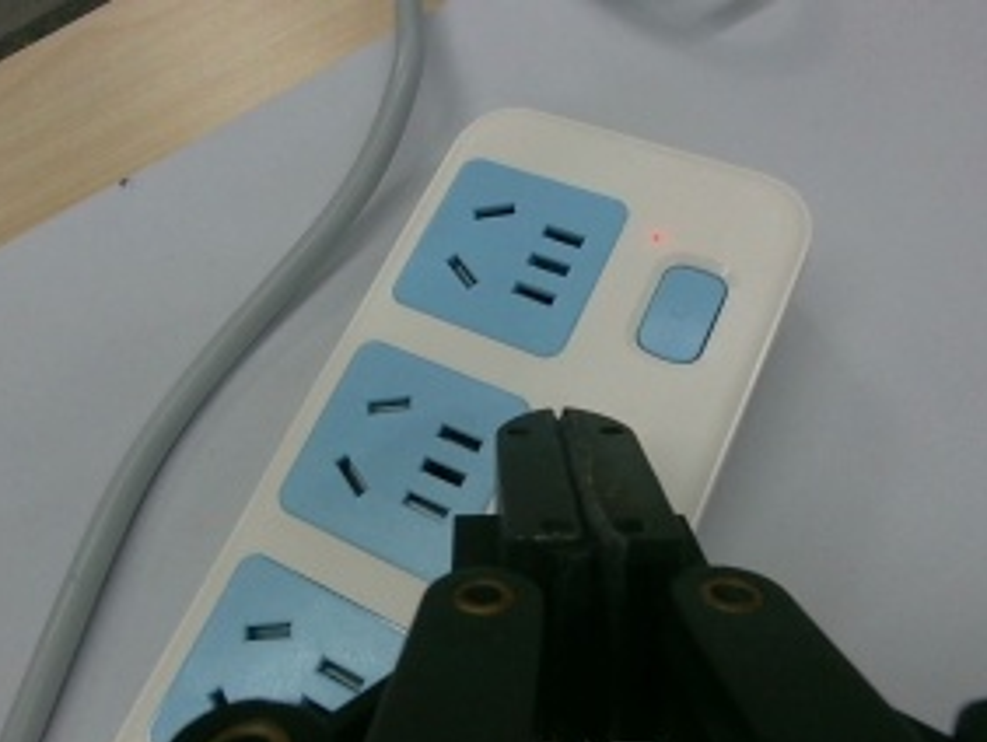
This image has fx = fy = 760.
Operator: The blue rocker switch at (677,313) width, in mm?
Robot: 11 millimetres
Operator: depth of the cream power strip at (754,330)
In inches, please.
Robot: 5.0 inches
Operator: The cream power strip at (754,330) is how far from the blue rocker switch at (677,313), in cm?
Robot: 1.3 centimetres
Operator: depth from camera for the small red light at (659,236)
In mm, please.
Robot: 136 millimetres
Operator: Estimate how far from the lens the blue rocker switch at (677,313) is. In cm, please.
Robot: 13.1 centimetres
